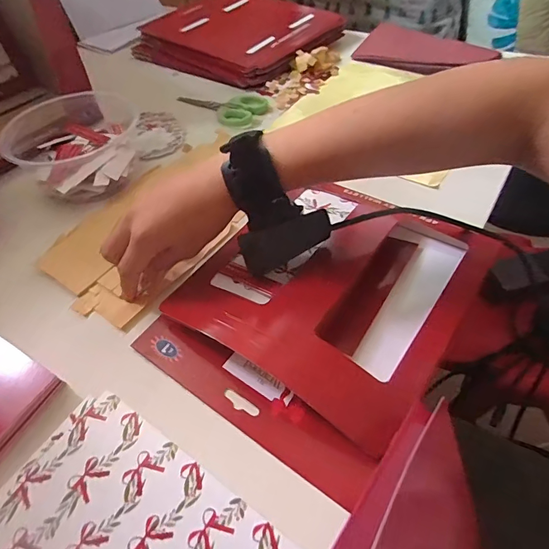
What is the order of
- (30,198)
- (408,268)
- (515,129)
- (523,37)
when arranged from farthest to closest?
(523,37), (30,198), (408,268), (515,129)

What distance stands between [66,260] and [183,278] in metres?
0.114

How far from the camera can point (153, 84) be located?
2.003 ft

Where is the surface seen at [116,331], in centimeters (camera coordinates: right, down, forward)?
(-12.5, 4.5, 31.9)

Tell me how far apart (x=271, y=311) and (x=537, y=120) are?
0.196 metres

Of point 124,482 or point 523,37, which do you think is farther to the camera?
point 523,37

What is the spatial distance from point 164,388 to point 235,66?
1.515ft

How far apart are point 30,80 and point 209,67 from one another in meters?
0.277

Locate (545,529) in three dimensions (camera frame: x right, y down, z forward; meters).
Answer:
(0.229, 0.215, 0.340)

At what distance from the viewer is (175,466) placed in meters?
0.232

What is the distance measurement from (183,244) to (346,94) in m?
0.356

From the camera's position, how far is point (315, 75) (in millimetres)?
561

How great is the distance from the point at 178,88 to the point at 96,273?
1.159 ft

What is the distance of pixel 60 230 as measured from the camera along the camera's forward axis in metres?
0.389

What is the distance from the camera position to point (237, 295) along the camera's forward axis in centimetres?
30.4

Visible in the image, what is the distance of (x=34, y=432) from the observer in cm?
27.2

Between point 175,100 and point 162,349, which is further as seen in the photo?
point 175,100

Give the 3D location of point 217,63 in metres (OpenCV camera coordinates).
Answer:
(-0.081, -0.300, 0.573)

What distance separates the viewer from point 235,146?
27.2 centimetres

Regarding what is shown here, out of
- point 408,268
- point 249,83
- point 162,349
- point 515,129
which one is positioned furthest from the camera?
point 249,83

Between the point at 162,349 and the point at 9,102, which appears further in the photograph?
the point at 9,102

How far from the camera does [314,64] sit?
1.835 ft

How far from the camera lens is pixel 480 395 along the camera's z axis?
55.6 cm
